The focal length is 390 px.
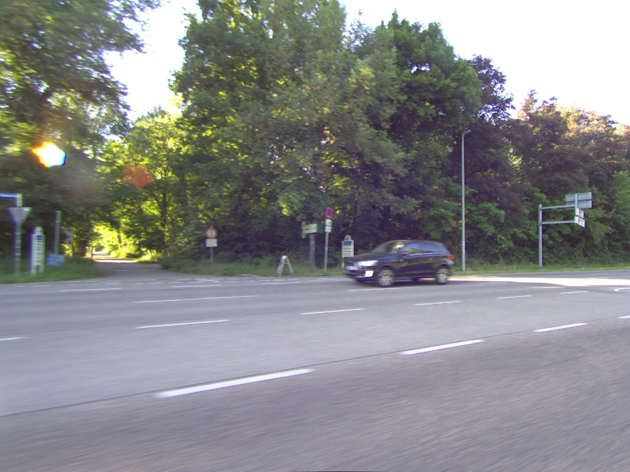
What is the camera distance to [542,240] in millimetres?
30156

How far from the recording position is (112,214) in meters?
21.9

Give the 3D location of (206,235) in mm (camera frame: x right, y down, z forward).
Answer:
(-6426, -41, 23634)

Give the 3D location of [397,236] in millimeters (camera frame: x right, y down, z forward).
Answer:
(5929, 14, 27443)

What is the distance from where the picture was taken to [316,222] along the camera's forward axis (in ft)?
68.6

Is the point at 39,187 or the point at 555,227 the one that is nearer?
the point at 39,187

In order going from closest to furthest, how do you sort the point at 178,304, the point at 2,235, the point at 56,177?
the point at 178,304 → the point at 56,177 → the point at 2,235

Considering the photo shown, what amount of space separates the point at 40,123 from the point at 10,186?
3702mm

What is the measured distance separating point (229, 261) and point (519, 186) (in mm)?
20915

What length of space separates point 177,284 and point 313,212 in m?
9.48

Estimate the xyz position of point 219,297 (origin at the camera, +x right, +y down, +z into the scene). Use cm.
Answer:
(-236, 148, 979)

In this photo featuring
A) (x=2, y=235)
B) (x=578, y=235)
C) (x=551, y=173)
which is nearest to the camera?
(x=2, y=235)

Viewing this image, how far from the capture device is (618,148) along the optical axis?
3394cm

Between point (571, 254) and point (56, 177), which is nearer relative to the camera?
point (56, 177)

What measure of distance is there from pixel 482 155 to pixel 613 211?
17171mm

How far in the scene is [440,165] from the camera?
2564 cm

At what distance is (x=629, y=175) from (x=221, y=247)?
38.5m

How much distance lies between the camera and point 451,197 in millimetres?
26376

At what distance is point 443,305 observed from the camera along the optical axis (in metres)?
8.73

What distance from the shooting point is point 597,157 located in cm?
3423

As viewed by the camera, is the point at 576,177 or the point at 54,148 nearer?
the point at 54,148

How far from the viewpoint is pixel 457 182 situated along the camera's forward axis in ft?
81.0

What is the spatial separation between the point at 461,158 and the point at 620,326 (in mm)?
24007
